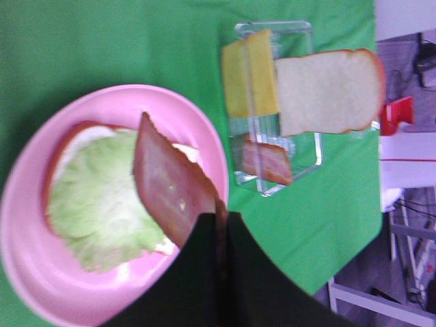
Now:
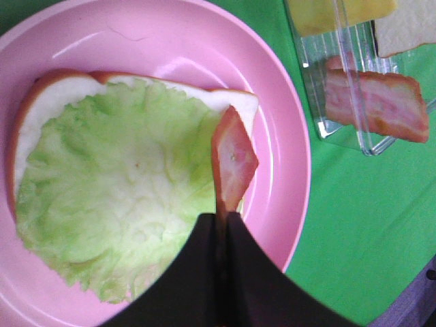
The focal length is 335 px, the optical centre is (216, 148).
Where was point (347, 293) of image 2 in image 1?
hidden
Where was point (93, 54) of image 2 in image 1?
[106, 113]
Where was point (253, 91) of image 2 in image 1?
[197, 147]
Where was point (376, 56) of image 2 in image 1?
[280, 136]
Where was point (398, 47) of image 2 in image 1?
[292, 131]
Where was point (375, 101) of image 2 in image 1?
[267, 161]
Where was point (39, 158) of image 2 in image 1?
[71, 168]
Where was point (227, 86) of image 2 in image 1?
[183, 142]
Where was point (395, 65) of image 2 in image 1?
[292, 143]
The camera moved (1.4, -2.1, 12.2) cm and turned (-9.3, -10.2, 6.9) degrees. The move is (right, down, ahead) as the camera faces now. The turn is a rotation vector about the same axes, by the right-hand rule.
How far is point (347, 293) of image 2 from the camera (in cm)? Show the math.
Same point in image 1: hidden, so can't triangulate
Depth by eye ≈ 33.3 cm
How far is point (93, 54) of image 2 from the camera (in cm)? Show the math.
Same point in image 1: (106, 113)
Lens distortion: small
With the camera's turn undone = (106, 113) rotated by (9.3, 10.2, -6.9) degrees = (160, 69)
Parallax in x = 160 - 93 = 67 px
Pixels from centre = 160 - 216 = -56 px
Depth = (focal length × move right - pixels from centre × move ahead) / parallax = (335 × 1.4 - (-56) × 12.2) / 67 = (469 - (-683.2)) / 67 = 1152.2 / 67 = 17.2 cm
